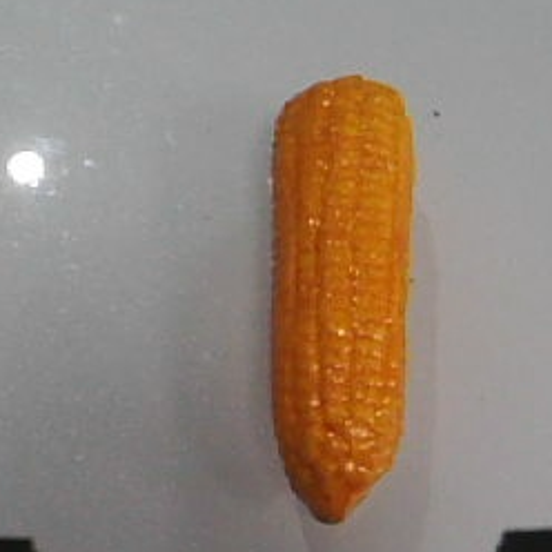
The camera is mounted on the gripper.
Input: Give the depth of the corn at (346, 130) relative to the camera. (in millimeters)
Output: approximately 319 mm
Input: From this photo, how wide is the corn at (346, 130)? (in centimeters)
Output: approximately 3.7 cm
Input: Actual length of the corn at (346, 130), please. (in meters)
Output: approximately 0.130 m
